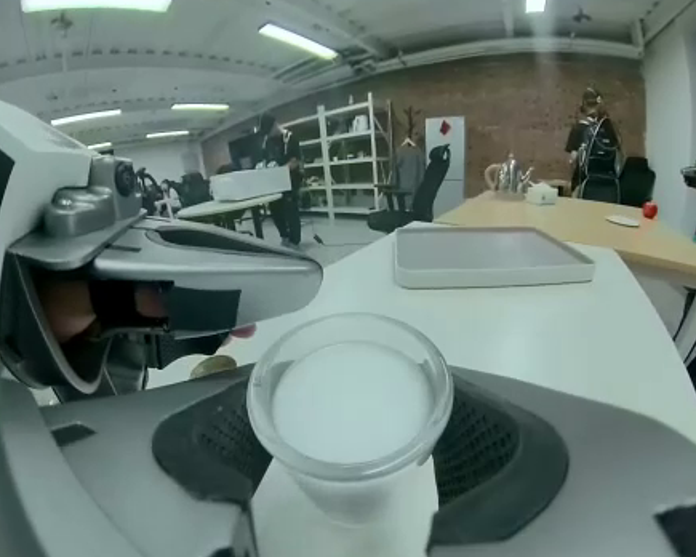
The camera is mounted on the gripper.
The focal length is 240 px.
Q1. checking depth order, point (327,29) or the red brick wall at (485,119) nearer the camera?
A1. Point (327,29).

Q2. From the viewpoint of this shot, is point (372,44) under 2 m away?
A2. No.

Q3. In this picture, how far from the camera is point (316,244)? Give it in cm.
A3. 310.4 cm.

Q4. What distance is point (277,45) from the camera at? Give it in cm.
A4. 251.7 cm.

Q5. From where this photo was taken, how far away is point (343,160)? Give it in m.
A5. 3.771 m.

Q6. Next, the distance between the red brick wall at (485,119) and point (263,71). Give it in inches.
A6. 148.4 in.

